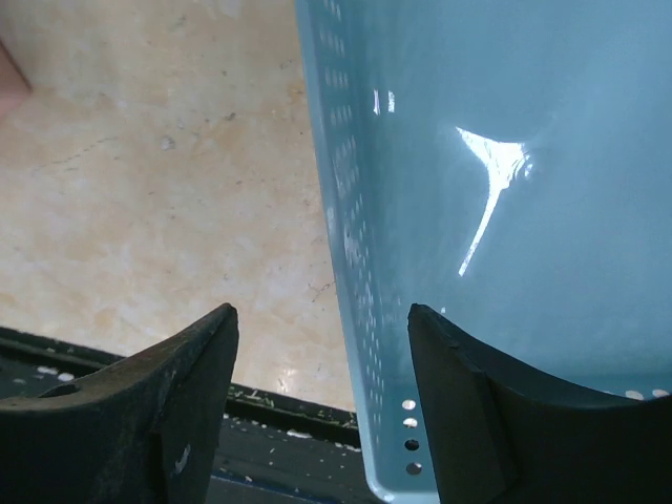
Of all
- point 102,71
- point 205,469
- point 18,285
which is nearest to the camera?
point 205,469

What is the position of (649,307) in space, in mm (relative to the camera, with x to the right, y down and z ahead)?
(189, 31, 244)

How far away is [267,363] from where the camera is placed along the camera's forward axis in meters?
0.293

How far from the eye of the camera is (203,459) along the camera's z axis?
10.7cm

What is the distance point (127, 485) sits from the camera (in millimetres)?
69

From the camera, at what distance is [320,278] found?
26.4cm

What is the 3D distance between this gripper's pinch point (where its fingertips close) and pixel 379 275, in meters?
0.112

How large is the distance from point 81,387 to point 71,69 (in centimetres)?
23.2

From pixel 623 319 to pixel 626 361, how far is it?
31 millimetres

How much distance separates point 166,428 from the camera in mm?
83

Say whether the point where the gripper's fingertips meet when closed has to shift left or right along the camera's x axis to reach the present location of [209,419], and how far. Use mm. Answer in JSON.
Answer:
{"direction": "left", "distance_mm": 31}

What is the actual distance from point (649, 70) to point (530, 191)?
7.7 cm

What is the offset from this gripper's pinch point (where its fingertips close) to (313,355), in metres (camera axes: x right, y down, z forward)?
(-0.012, 0.049, 0.137)

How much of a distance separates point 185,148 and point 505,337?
0.756 feet

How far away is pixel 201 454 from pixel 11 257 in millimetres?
271

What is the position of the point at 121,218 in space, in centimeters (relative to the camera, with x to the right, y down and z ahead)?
(-13.9, -2.4, 26.5)

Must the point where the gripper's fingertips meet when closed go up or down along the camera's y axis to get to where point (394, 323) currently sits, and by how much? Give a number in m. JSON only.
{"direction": "down", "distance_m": 0.024}

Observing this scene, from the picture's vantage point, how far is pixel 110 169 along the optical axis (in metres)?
0.254

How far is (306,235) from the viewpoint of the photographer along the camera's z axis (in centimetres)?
25.4

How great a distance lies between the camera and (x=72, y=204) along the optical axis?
26.6 centimetres

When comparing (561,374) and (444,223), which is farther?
(561,374)

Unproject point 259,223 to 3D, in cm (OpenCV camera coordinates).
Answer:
(-4.7, -2.0, 25.5)

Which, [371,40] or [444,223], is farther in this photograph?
[444,223]

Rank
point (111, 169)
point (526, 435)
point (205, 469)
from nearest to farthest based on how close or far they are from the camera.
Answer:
point (526, 435) → point (205, 469) → point (111, 169)

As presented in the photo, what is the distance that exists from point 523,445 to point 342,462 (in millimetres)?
286

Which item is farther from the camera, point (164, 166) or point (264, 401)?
point (264, 401)

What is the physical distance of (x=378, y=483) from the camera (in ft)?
0.679
